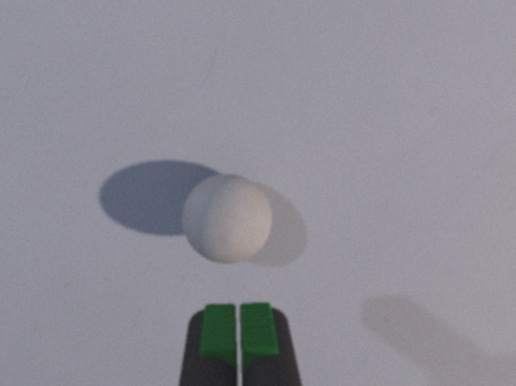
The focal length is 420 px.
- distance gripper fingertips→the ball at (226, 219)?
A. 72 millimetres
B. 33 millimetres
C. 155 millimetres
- A
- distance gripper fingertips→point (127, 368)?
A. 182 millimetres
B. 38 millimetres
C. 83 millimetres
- A
